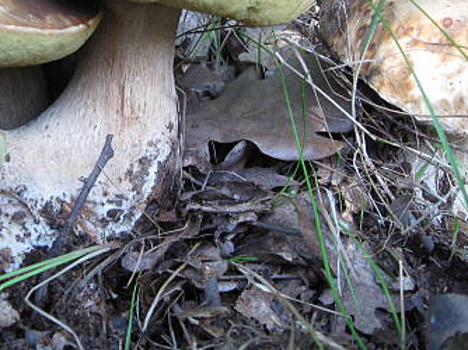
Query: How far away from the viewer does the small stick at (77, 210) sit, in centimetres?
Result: Estimated at 34.8 cm.
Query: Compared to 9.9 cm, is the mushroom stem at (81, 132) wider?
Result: Nope.
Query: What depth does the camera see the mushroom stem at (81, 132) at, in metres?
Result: 0.355 m, roughly.
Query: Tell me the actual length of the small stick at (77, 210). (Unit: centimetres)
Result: 7.5 cm or so.
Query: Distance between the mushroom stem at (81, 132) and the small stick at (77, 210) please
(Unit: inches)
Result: Looks like 1.3 in.
